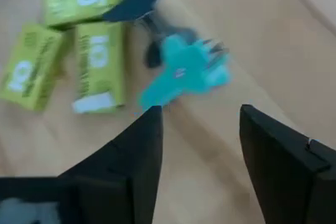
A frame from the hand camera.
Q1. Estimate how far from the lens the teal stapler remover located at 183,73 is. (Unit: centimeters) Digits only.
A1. 13

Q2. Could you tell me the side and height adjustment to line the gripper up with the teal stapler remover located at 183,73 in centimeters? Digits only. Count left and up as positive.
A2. 1, 1

